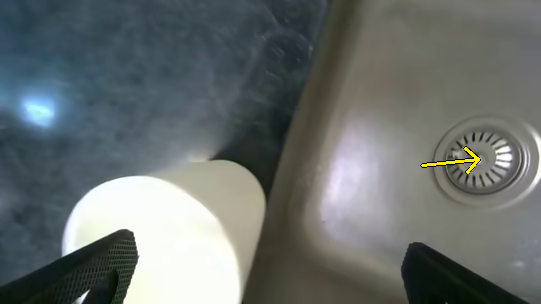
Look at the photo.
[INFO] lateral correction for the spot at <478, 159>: right 12.0cm
